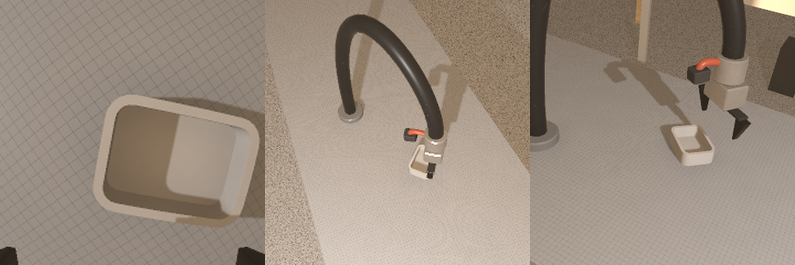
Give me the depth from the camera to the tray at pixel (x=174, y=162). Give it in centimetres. About 19 cm.
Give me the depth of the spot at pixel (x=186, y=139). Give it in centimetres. About 19 cm.
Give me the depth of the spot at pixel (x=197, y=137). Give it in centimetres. About 19 cm.
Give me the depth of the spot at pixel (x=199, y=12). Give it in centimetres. About 18 cm.
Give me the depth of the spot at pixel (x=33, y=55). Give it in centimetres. About 19 cm.
